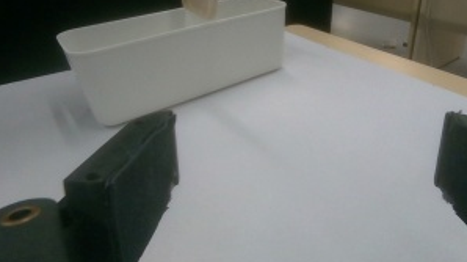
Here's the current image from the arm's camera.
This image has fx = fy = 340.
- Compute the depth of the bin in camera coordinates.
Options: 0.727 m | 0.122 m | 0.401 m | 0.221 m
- 0.401 m
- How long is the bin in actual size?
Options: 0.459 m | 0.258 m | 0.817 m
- 0.258 m
